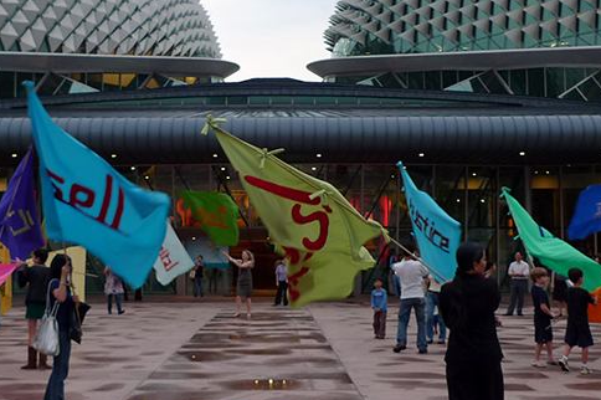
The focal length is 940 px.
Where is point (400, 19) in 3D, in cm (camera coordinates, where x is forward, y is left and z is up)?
(5312, -566, 1026)

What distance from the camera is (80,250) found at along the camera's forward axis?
71.8ft

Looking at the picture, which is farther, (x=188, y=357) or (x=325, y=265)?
(x=188, y=357)

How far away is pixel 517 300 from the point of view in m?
25.2

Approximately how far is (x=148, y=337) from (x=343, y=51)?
39887 millimetres

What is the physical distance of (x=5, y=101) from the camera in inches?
1502

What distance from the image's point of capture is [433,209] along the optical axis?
1136cm

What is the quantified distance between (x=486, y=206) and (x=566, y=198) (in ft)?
11.4

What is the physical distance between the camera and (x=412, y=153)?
32.6 m

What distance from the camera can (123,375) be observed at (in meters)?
13.1

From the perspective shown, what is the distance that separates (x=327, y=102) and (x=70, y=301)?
29310mm

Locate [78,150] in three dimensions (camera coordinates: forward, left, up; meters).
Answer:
(9.45, 2.24, 0.50)

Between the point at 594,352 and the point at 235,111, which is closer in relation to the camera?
the point at 594,352

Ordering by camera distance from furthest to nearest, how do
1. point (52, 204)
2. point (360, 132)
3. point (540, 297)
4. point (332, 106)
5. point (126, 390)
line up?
point (332, 106), point (360, 132), point (540, 297), point (126, 390), point (52, 204)

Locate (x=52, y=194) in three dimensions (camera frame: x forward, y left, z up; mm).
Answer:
(9330, 2470, 57)

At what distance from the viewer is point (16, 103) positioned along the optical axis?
37682mm

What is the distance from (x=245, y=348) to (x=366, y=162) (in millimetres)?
19038

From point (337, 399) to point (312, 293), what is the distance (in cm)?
170

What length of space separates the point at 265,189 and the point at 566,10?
38.6 meters

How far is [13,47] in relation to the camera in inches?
1715

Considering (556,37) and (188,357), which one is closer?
(188,357)

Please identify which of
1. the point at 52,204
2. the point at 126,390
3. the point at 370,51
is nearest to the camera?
the point at 52,204

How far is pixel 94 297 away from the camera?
115 feet
